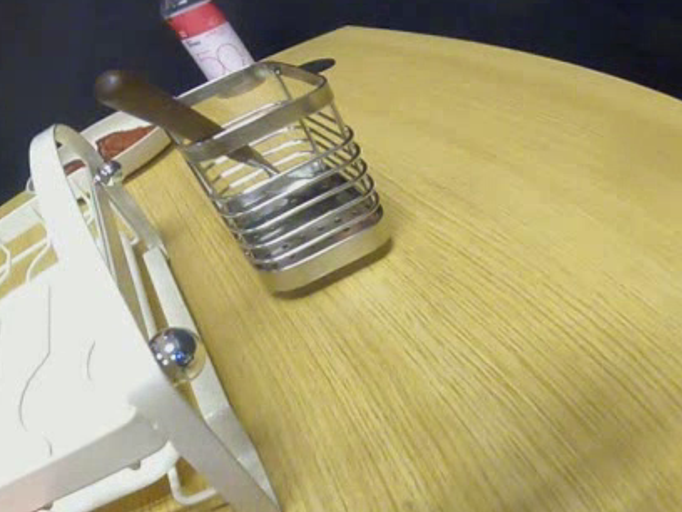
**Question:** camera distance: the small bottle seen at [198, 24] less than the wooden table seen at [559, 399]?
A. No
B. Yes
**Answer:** A

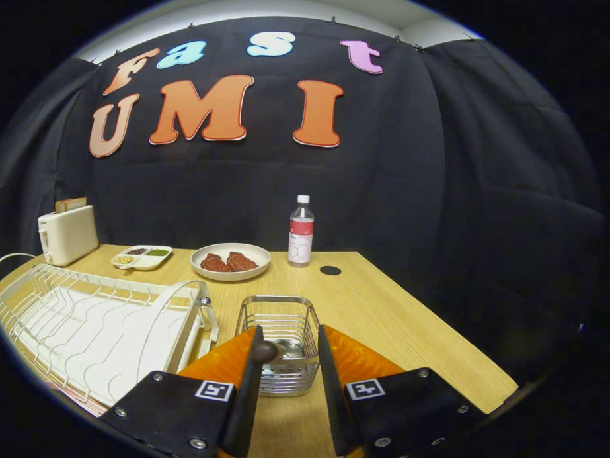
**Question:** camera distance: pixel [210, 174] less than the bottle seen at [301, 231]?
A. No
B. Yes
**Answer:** A

